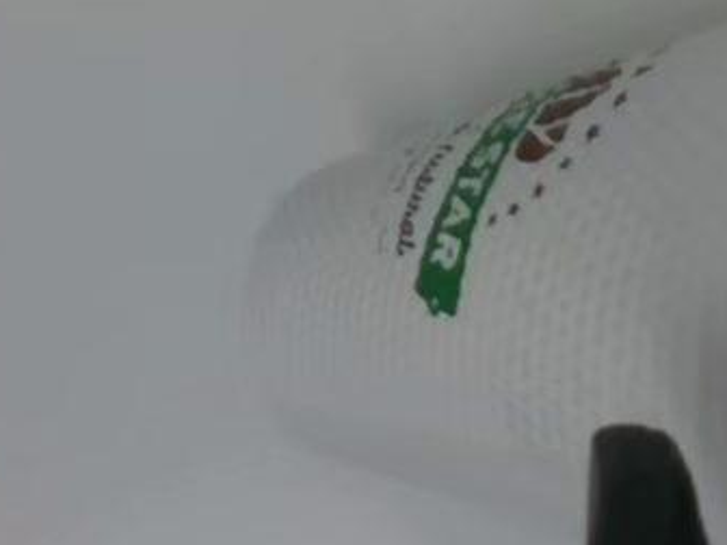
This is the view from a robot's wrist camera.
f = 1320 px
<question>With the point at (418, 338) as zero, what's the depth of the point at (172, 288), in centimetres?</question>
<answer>15.8</answer>
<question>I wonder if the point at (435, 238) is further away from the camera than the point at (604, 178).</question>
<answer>Yes</answer>
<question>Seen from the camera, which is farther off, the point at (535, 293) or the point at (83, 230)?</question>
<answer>point at (83, 230)</answer>
